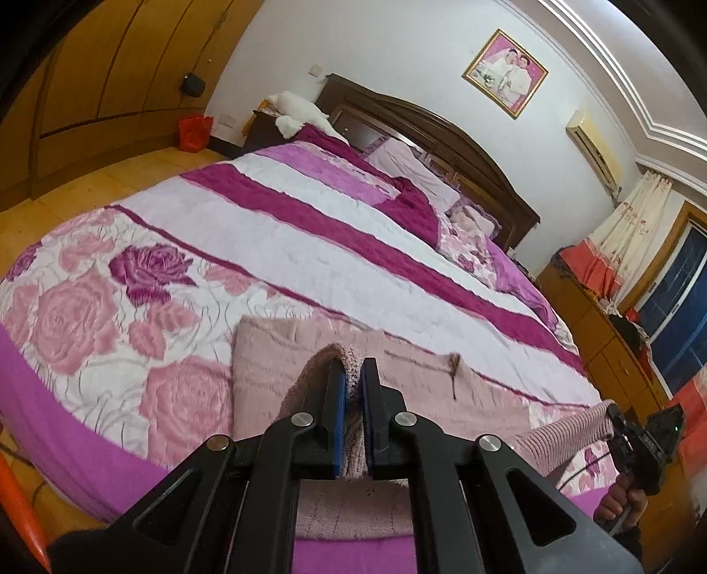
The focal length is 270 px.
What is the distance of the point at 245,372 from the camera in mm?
245

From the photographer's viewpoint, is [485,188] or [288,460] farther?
[485,188]

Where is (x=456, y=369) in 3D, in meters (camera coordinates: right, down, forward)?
(0.172, 0.118, 0.418)

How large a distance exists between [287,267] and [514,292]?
877mm

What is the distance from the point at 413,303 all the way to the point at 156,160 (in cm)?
189.5

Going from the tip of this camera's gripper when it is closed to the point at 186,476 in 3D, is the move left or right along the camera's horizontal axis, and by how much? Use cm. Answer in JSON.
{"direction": "left", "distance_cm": 4.7}

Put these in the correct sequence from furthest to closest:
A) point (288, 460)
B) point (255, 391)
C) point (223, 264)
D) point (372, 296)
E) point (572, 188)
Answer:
point (572, 188), point (372, 296), point (223, 264), point (255, 391), point (288, 460)

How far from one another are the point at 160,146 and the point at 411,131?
186.4 cm

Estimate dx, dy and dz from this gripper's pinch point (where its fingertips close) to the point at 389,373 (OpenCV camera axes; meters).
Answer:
(0.047, 0.064, 0.216)

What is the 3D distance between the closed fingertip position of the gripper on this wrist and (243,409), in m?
0.148

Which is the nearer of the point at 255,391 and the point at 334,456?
the point at 334,456

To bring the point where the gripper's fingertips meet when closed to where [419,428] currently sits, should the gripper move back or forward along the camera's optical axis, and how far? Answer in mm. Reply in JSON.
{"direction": "back", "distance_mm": 53}

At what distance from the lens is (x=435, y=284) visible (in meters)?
0.654

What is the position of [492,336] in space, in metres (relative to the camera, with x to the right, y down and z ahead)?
(0.352, 0.097, 0.619)

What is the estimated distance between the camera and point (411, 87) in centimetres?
153.6

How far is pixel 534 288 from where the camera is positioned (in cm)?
95.4

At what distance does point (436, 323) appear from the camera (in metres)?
0.526

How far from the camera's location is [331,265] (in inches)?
19.23

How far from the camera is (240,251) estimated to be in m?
0.387

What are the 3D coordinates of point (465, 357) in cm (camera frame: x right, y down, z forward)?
(21.9, 11.6, 49.3)

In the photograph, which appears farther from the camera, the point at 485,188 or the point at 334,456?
the point at 485,188

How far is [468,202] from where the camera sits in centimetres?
179.1

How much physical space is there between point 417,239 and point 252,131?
56.75 inches

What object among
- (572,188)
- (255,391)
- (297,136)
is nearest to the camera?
(255,391)

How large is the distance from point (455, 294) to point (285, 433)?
681 millimetres

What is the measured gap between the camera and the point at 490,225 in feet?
6.091

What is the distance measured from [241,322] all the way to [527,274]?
2444mm
